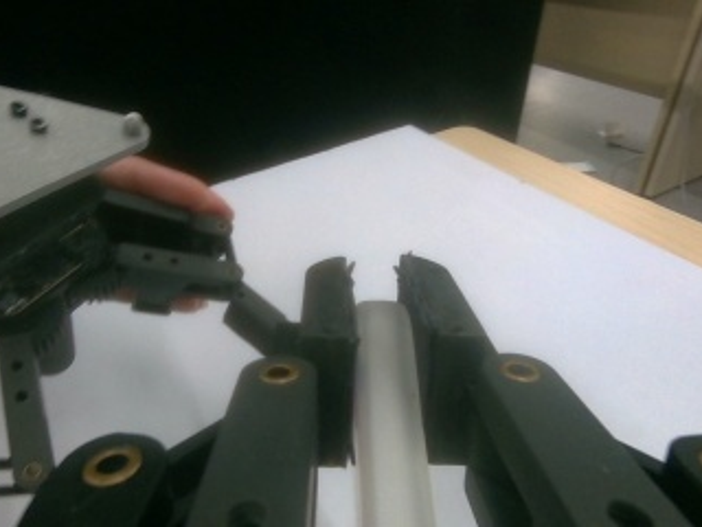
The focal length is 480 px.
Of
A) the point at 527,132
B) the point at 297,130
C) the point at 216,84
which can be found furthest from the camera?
the point at 527,132

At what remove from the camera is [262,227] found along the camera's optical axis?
455 mm

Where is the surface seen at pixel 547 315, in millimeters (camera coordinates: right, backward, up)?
(140, -346, -37)

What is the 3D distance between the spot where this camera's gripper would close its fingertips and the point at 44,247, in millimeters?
117

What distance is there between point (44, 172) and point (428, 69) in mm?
1429

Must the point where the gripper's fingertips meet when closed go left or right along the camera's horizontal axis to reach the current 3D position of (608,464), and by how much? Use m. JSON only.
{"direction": "right", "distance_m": 0.025}

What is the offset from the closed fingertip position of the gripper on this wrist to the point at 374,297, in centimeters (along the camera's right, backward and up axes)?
(1.3, -25.7, -2.0)

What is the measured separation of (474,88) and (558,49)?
53.2cm

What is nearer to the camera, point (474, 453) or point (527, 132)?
point (474, 453)

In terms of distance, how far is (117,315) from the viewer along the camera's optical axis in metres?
0.365

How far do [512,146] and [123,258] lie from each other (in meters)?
0.540

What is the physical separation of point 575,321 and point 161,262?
0.283 metres

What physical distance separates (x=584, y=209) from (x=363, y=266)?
242 millimetres

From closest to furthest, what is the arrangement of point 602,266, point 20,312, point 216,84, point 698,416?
point 20,312
point 698,416
point 602,266
point 216,84

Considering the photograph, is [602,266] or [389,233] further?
[389,233]

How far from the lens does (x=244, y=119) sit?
1.044m

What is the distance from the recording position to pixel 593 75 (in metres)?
1.662

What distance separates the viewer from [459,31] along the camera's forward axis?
138.9 centimetres

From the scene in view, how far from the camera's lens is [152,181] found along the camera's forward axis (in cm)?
18.4

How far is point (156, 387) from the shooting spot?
12.06 inches

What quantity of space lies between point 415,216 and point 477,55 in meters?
1.127

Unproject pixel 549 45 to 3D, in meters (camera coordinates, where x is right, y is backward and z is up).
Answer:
(0.720, -1.755, 0.794)

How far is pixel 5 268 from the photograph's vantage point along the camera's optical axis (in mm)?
148

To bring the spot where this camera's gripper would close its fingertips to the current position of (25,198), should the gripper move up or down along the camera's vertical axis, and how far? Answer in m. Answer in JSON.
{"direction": "up", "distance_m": 0.023}

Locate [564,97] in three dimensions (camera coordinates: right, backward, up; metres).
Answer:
(1.074, -2.437, 0.834)

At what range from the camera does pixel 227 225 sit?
0.657 ft

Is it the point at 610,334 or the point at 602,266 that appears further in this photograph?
the point at 602,266
